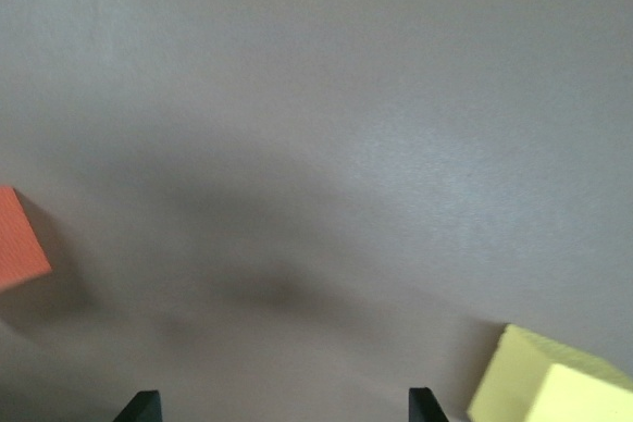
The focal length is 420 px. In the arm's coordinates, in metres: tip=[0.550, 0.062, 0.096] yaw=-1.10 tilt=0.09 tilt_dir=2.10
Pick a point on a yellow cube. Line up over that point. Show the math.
Yellow cube: pixel (551, 401)
Spot straight below the gripper: (309, 316)
Offset right in the picture ≈ 0.125 m
Offset up in the picture ≈ -0.026 m
Picture right, in the arm's axes = (cos(yaw), sin(yaw)) = (cos(-1.10), sin(-1.10)) = (0.454, -0.891)
Picture up, in the arm's axes = (-sin(yaw), cos(yaw)) = (0.891, 0.454)
Move = offset right × picture right + offset up × picture up = 0.125 × (0.454, -0.891) + (-0.026) × (0.891, 0.454) = (0.034, -0.123) m
Target = tip + move = (0.550, 0.062) + (0.034, -0.123) = (0.584, -0.061) m
Distance to move = √(0.034² + (-0.123)²) = 0.128 m
Already lined up (within 0.02 m)? 0.128 ≥ 0.02, so no
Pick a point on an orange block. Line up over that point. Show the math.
Orange block: pixel (2, 252)
Spot straight below the gripper: (309, 316)
Offset right in the picture ≈ -0.177 m
Offset up in the picture ≈ 0.045 m
Picture right, in the arm's axes = (cos(yaw), sin(yaw)) = (cos(-1.10), sin(-1.10)) = (0.454, -0.891)
Picture up, in the arm's axes = (-sin(yaw), cos(yaw)) = (0.891, 0.454)
Move = offset right × picture right + offset up × picture up = -0.177 × (0.454, -0.891) + 0.045 × (0.891, 0.454) = (-0.040, 0.178) m
Target = tip + move = (0.550, 0.062) + (-0.040, 0.178) = (0.510, 0.240) m
Distance to move = √((-0.040)² + 0.178²) = 0.182 m
Already lined up (within 0.02 m)? 0.182 ≥ 0.02, so no
